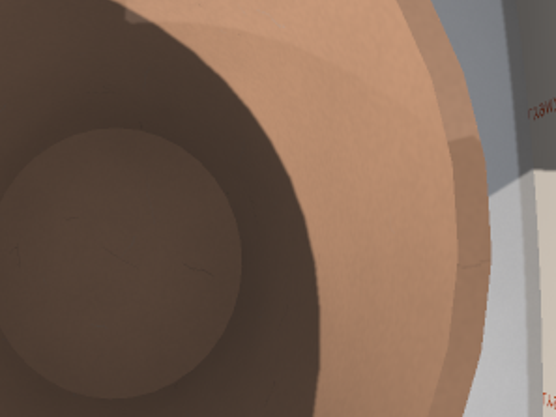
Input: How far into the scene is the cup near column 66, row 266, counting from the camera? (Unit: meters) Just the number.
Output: 0.111
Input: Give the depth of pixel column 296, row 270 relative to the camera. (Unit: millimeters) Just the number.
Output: 80
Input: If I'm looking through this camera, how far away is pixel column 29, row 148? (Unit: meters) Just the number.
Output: 0.109
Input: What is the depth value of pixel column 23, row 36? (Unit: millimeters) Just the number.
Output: 79
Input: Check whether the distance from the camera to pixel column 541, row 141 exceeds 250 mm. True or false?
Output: false
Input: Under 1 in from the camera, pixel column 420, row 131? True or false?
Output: false
